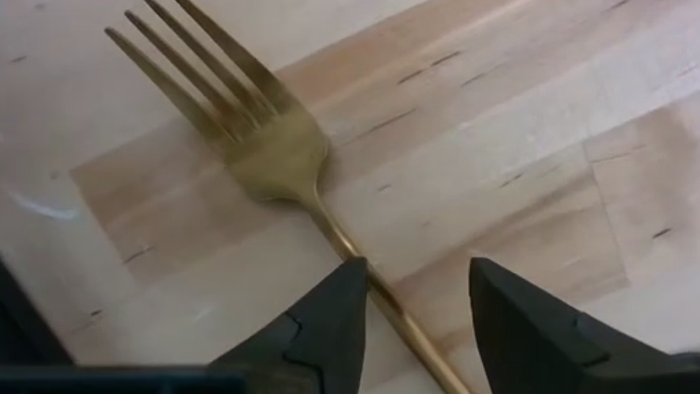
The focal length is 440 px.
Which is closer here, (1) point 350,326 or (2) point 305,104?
(1) point 350,326

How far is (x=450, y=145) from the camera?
0.106 m

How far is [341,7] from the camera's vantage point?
0.325ft

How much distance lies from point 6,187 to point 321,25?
89 millimetres

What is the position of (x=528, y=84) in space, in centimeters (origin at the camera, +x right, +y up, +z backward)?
(4.3, 2.7, -10.1)

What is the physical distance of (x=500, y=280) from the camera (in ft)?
0.288

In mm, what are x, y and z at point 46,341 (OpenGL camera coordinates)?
(-84, -40, -126)

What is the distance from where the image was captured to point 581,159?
10.6cm

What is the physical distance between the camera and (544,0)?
0.096 m

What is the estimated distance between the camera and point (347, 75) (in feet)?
0.338

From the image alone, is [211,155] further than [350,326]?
Yes

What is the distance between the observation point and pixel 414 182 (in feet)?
0.359

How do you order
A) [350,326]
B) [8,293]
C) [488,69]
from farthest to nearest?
[8,293]
[488,69]
[350,326]

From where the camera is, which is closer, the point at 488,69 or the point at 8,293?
the point at 488,69

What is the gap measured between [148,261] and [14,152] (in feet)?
0.134

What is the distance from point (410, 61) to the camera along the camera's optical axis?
102 millimetres

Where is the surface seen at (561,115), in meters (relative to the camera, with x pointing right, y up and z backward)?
(0.051, 0.020, -0.103)

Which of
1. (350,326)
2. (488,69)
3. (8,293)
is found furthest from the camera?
(8,293)

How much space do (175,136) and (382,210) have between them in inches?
2.12

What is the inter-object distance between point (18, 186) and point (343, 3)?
0.092 m

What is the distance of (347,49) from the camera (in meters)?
0.102

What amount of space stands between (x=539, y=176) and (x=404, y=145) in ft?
0.115
